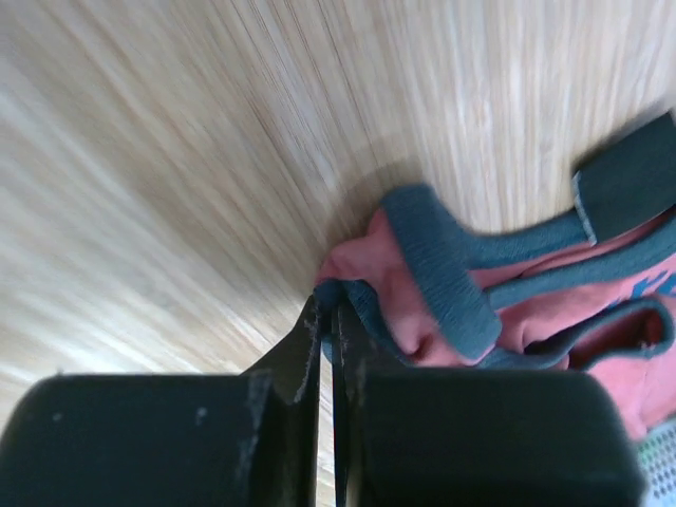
[request] Find the depth of the surface at <575, 224>. Use cm.
[reply] 17.1 cm.
[request] Please report the distance between the lens and the surface at <611, 417>. Use cm.
[reply] 3.3 cm.
[request] Depth check: is the surface at <157, 220> in front of the surface at <559, 171> from the camera's point of view?
[reply] Yes.
